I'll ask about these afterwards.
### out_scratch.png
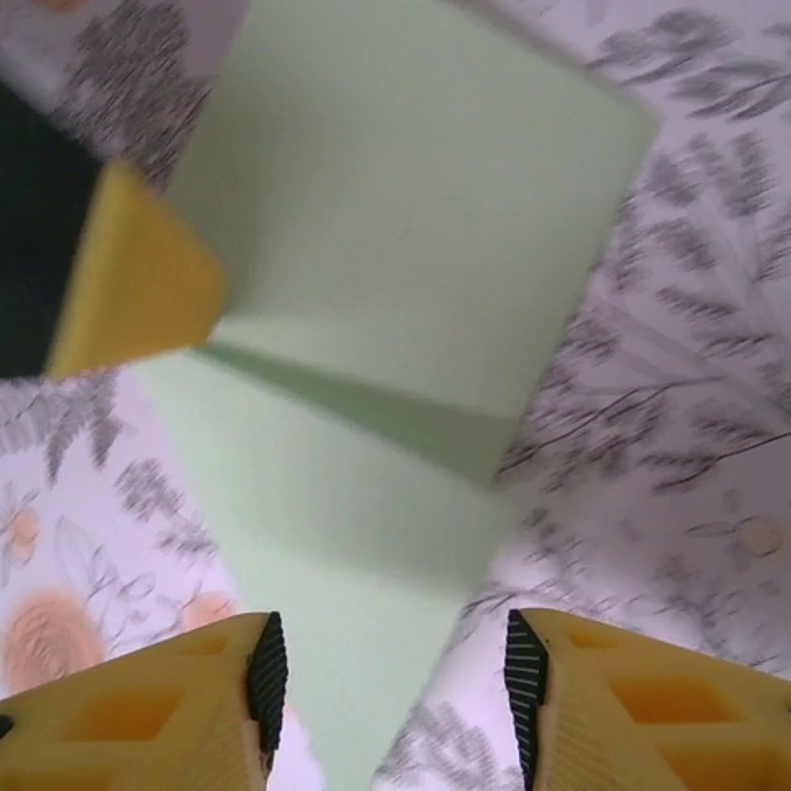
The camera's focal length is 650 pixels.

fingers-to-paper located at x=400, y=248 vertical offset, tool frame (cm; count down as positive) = -3.2
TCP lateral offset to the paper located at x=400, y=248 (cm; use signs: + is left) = -0.3
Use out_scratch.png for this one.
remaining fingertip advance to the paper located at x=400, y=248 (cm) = 11.5
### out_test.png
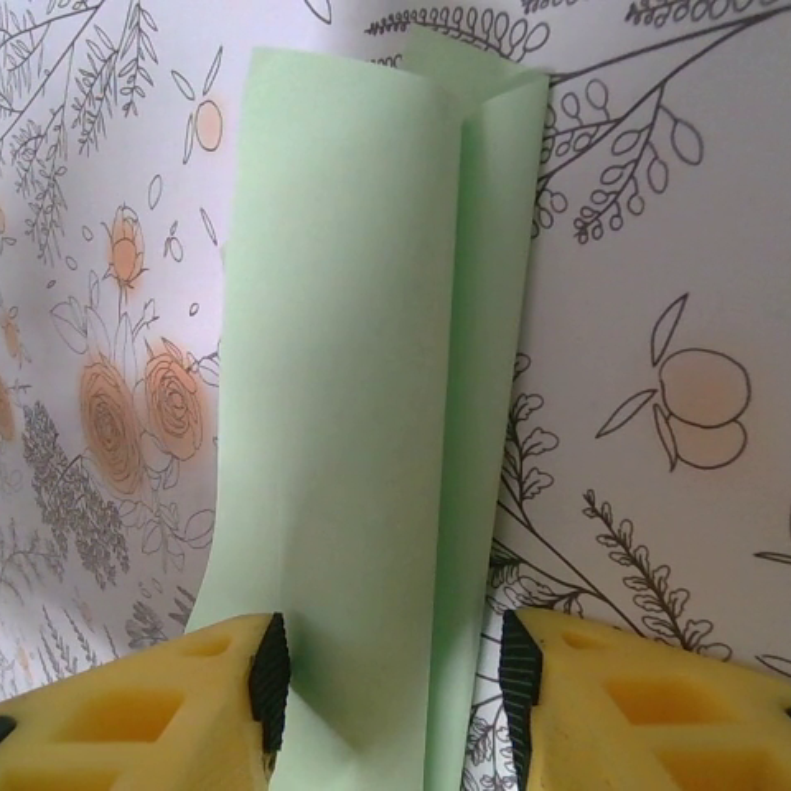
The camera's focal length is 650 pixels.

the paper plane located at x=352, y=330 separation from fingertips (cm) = 4.7
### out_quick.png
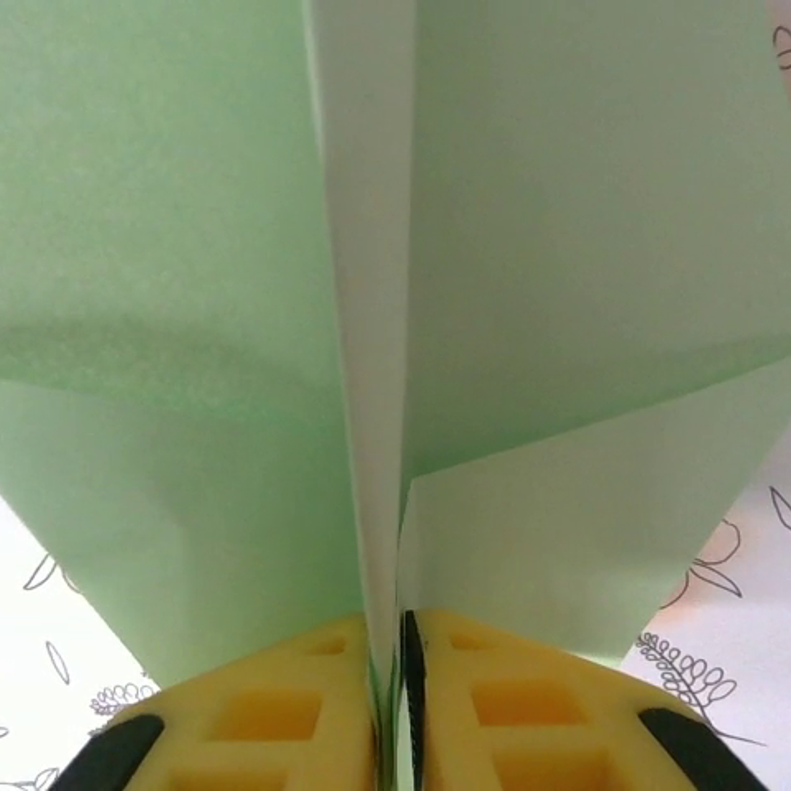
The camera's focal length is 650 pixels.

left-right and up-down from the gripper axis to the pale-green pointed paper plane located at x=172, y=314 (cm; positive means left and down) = [2.6, -4.9]
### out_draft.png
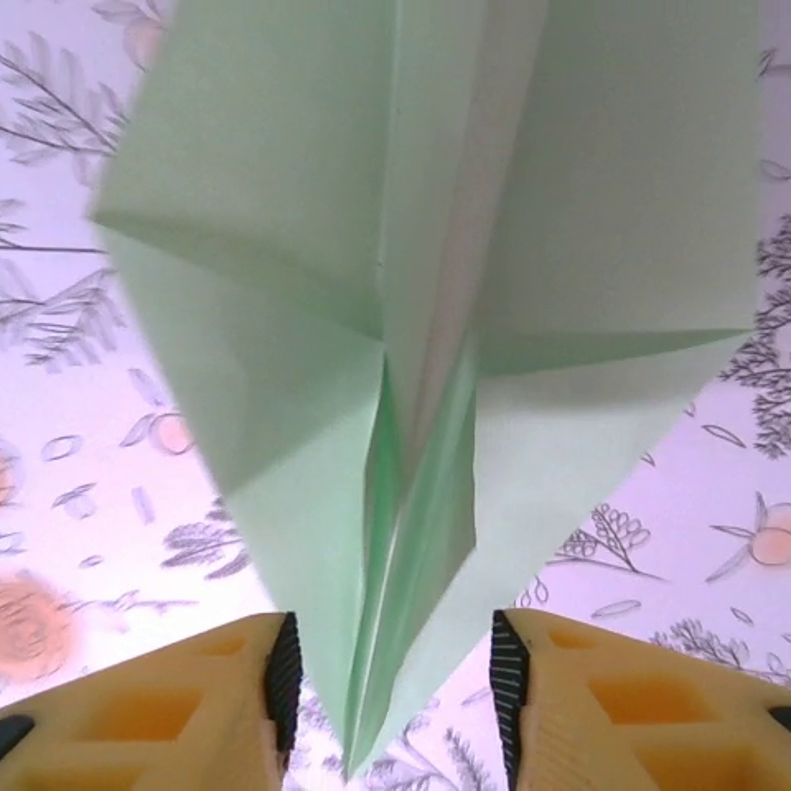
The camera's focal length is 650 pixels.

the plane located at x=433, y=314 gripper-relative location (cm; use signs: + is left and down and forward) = [-0.8, -3.5, 4.5]
